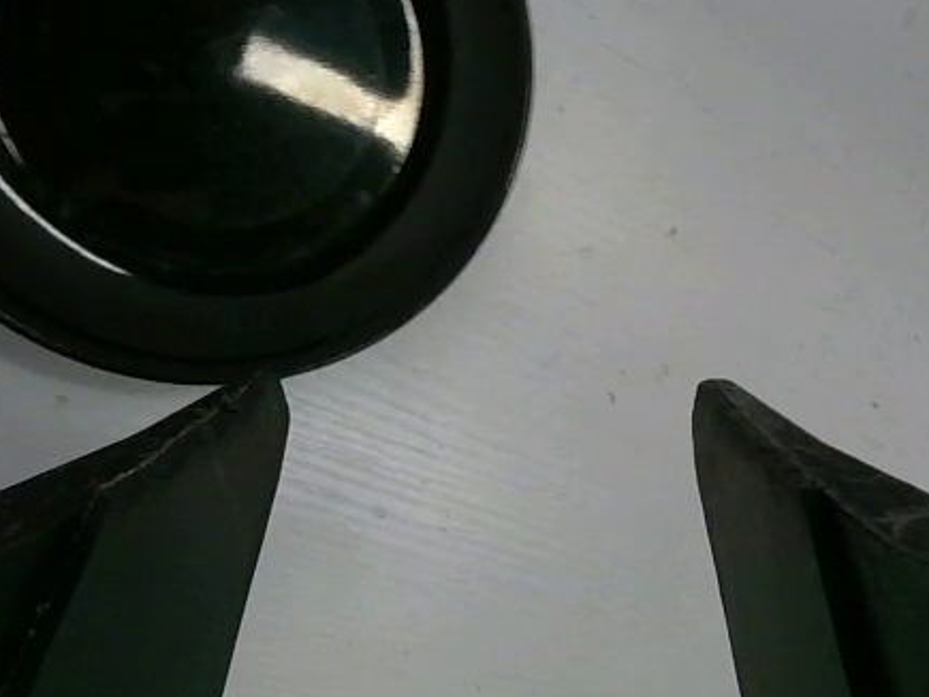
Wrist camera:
- Is the glossy black plate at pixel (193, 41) positioned to the left or right of the gripper in this frame?
- left
- Estimate how much forward motion is left before the fingertips draw level with the glossy black plate. A rough figure will do.
- Around 9 cm to go.
